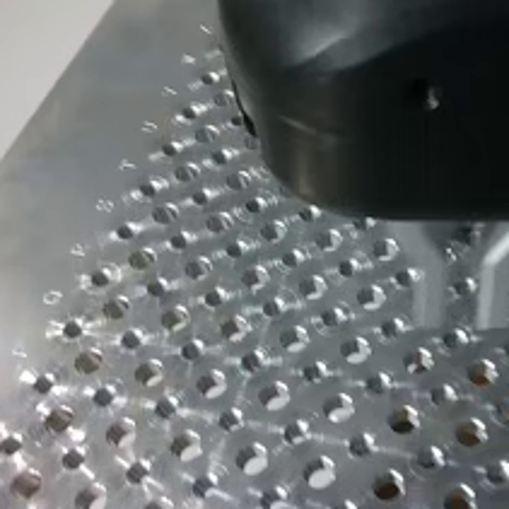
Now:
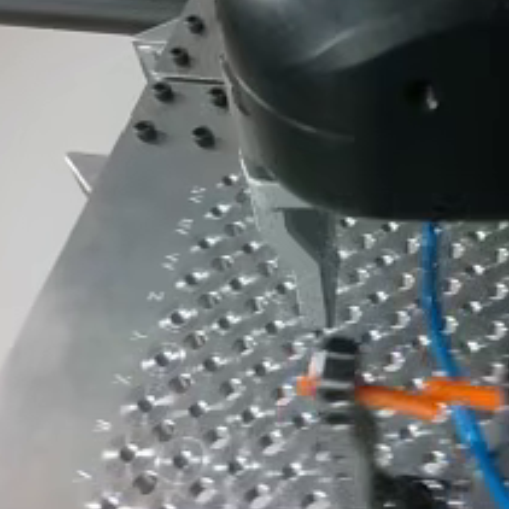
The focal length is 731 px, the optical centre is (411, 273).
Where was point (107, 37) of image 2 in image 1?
out of view
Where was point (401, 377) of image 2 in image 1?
hidden
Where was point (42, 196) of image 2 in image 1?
out of view
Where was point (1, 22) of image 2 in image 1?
out of view
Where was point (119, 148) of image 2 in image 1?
out of view
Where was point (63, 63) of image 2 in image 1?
out of view
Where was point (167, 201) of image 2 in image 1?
out of view
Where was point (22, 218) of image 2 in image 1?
out of view
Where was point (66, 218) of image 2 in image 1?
out of view
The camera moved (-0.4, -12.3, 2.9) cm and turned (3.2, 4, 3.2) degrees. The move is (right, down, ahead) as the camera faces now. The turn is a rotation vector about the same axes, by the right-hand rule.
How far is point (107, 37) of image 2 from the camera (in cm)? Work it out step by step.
Match in image 1: out of view, so can't triangulate
Depth ≈ 48.7 cm
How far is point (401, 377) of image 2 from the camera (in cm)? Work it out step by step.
Match in image 1: hidden, so can't triangulate
Depth ≈ 28.7 cm
